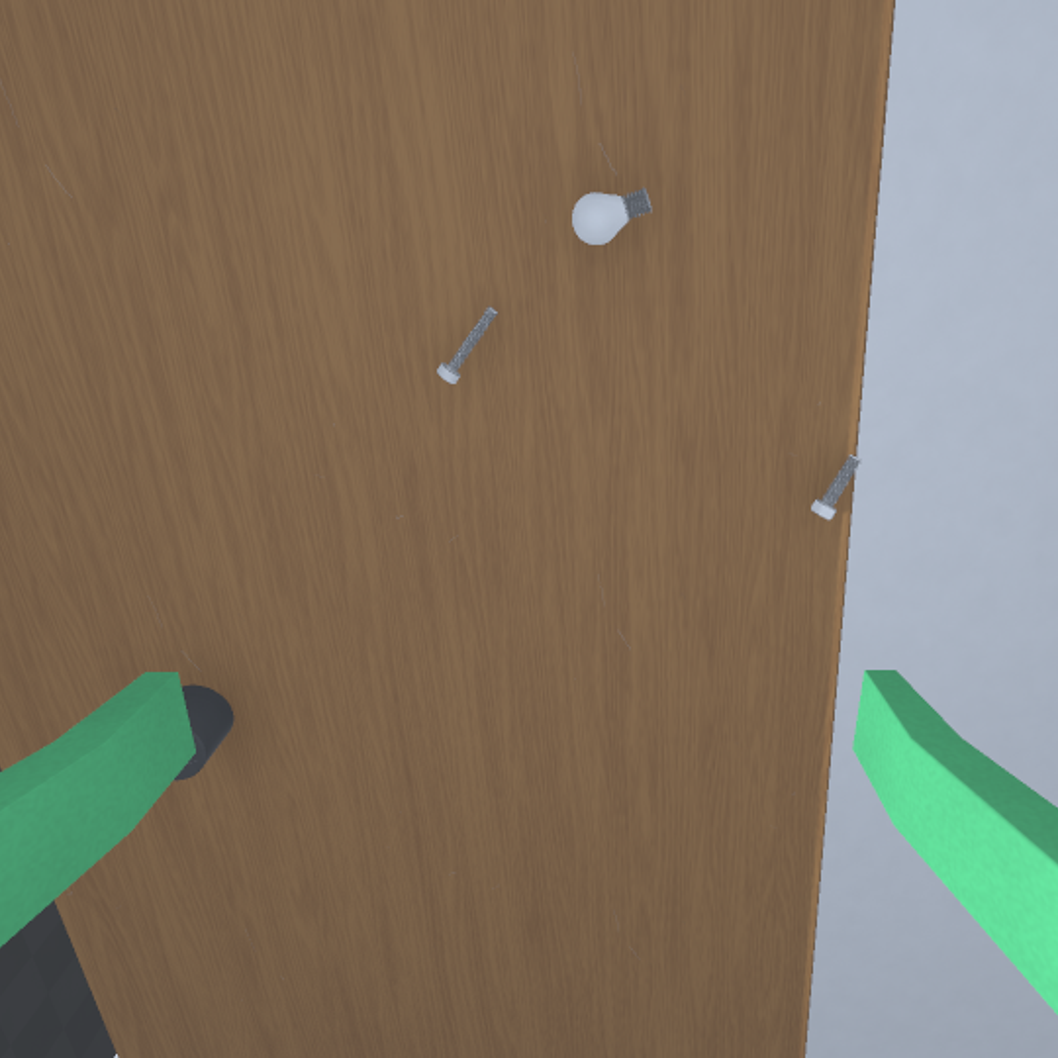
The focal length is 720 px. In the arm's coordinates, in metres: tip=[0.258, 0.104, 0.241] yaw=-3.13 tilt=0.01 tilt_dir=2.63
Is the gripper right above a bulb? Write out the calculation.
Bulb: at (606, 214)
Going straight down, the gripper lands at: (567, 385)
Gap right in the picture ≈ 0.020 m
Gap up in the picture ≈ 0.082 m
Picture right, in the arm's axes = (cos(yaw), sin(yaw)) = (cos(-3.13), sin(-3.13)) = (-1.000, -0.012)
Picture up, in the arm's axes = (-sin(yaw), cos(yaw)) = (0.012, -1.000)
Move = gap right × picture right + gap up × picture up = 0.020 × (-1.000, -0.012) + 0.082 × (0.012, -1.000) = (-0.019, -0.082) m
New position = tip + move = (0.258, 0.104) + (-0.019, -0.082) = (0.239, 0.022) m
Length of the move = √((-0.019)² + (-0.082)²) = 0.084 m
Lined up (within 0.02 m)? 0.084 ≥ 0.02, so no
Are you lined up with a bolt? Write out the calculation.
Bolt: at (465, 347)
Going straight down, the gripper lands at: (567, 385)
Gap right in the picture ≈ -0.052 m
Gap up in the picture ≈ 0.021 m
Picture right, in the arm's axes = (cos(yaw), sin(yaw)) = (cos(-3.13), sin(-3.13)) = (-1.000, -0.012)
Picture up, in the arm's axes = (-sin(yaw), cos(yaw)) = (0.012, -1.000)
Move = gap right × picture right + gap up × picture up = -0.052 × (-1.000, -0.012) + 0.021 × (0.012, -1.000) = (0.052, -0.020) m
New position = tip + move = (0.258, 0.104) + (0.052, -0.020) = (0.310, 0.084) m
Length of the move = √(0.052² + (-0.020)²) = 0.056 m
Lined up (within 0.02 m)? 0.056 ≥ 0.02, so no
